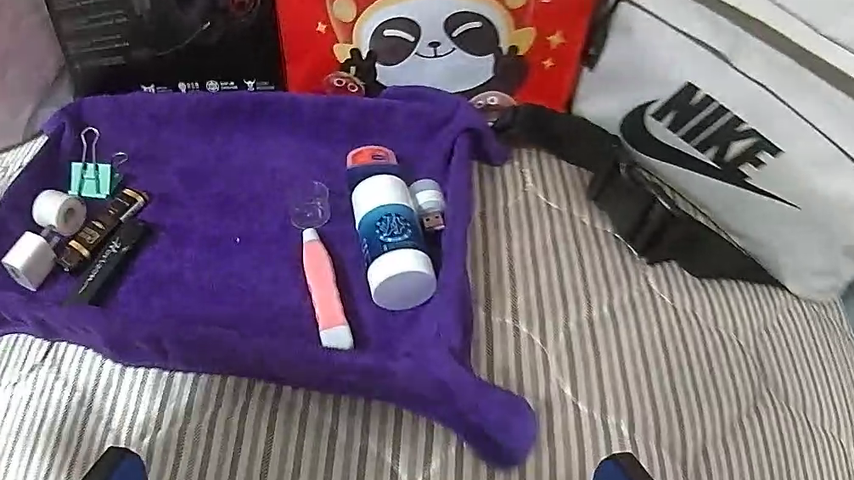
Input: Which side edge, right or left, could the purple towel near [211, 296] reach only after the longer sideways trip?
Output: right
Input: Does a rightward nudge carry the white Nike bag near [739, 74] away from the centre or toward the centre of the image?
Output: away from the centre
